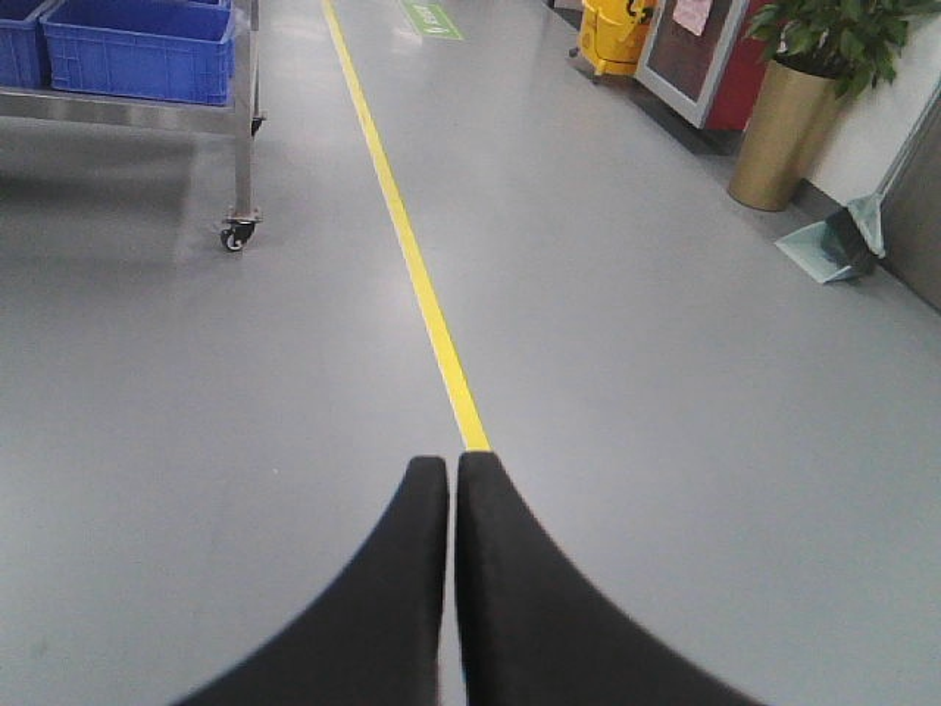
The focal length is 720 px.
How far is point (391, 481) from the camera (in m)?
1.428
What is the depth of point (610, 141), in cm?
320.0
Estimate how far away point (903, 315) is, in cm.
235.1
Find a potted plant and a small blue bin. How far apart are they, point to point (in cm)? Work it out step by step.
Potted plant: at (831, 50), depth ≈ 251.4 cm
Small blue bin: at (158, 50), depth ≈ 173.7 cm
Offset across the image ≈ 202.1 cm
Depth offset = 251.4 - 173.7 = 77.7 cm
Straight-line distance = sqrt(offset across the image^2 + depth offset^2) = sqrt(202.1^2 + 77.7^2) = 216.5 cm
